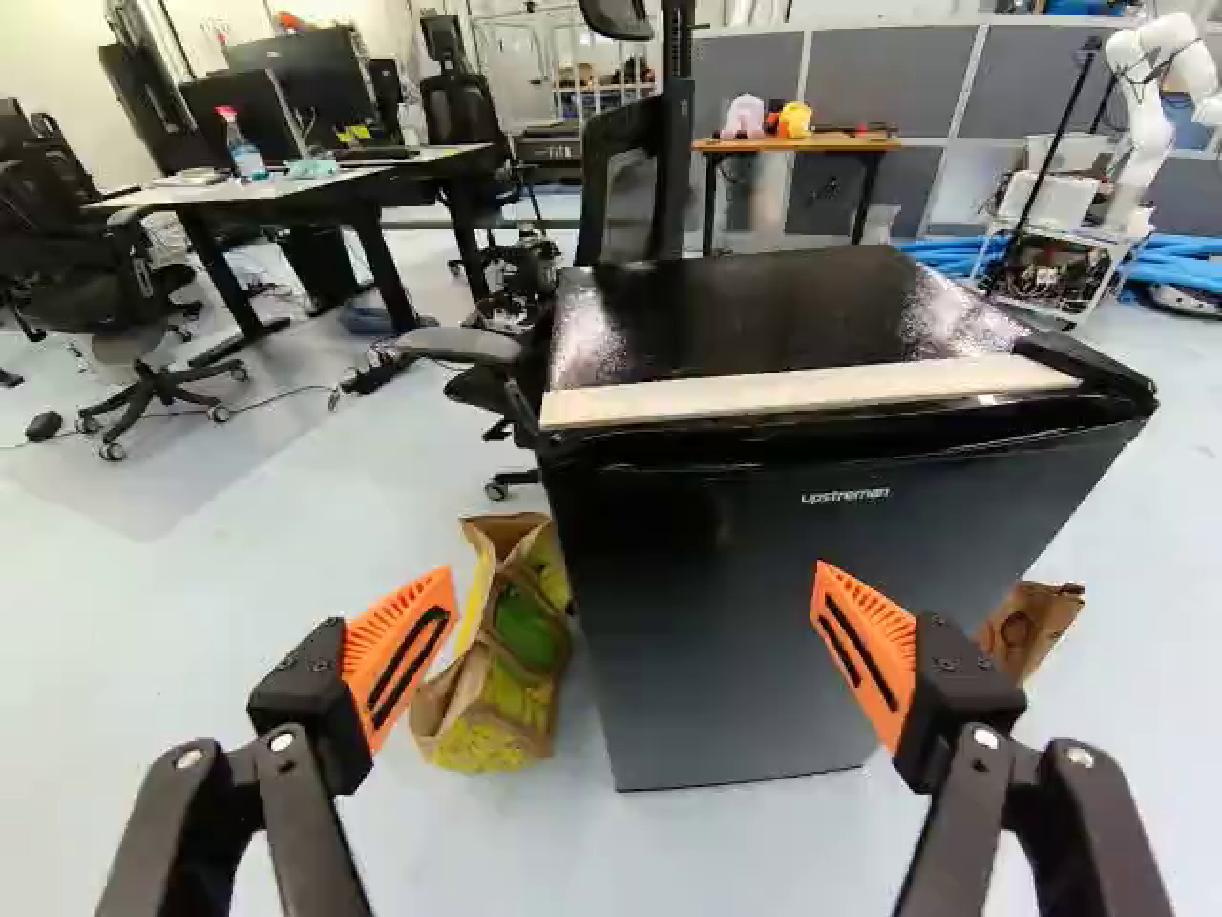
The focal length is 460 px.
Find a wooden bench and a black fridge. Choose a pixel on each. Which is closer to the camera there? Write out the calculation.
Wooden bench: at (799, 144), depth ≈ 232.0 cm
Black fridge: at (764, 574), depth ≈ 41.8 cm
Compare the depths: 41.8 < 232.0
Answer: black fridge
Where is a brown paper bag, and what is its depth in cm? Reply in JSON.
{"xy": [1033, 621], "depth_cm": 78.9}
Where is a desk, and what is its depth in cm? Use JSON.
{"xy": [287, 188], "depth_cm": 136.1}
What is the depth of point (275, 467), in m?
1.67
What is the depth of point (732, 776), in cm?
80.7
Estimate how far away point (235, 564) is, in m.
1.32
